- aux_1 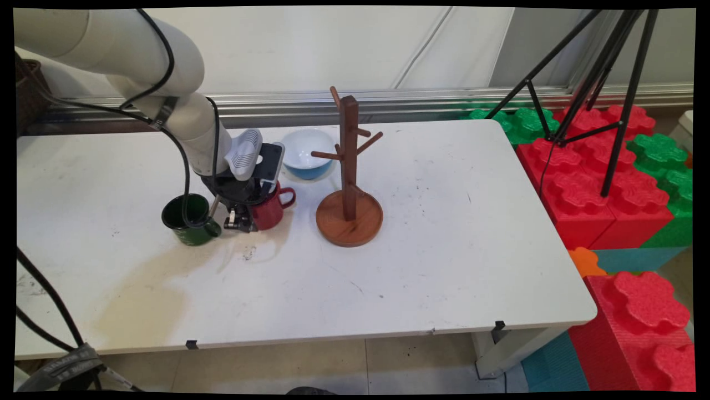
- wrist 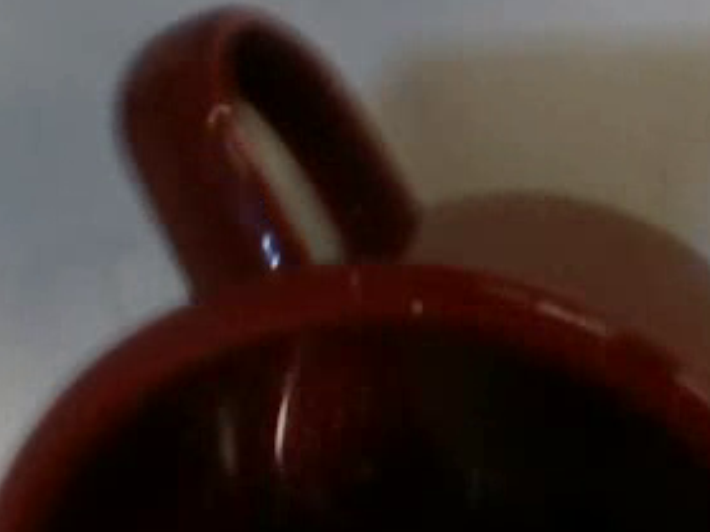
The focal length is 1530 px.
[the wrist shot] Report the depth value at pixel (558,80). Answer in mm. 229
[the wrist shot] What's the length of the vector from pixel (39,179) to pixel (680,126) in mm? 102
